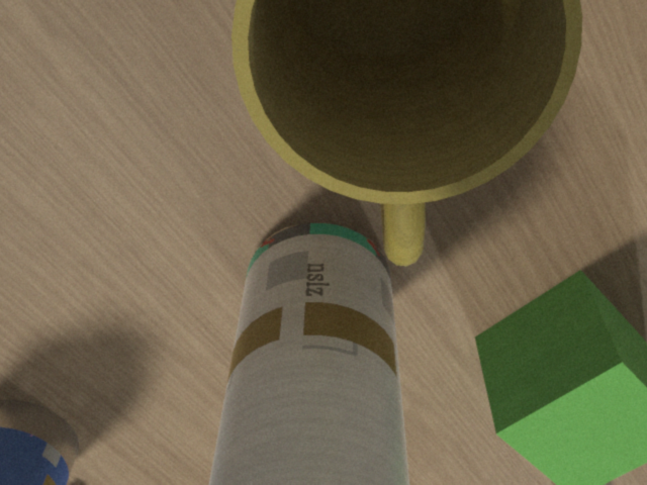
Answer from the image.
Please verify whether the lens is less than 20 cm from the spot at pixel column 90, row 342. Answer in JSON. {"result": false}
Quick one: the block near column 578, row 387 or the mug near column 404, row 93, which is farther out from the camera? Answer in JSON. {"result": "block"}
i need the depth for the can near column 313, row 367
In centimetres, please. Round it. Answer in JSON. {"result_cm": 20}
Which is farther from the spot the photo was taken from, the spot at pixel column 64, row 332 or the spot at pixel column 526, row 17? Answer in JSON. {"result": "spot at pixel column 64, row 332"}
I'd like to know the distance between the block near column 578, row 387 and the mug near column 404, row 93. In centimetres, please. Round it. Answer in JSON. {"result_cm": 11}
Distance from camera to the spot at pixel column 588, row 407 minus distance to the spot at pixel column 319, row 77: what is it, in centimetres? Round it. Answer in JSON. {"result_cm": 5}
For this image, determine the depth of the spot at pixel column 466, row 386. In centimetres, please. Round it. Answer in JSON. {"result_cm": 31}
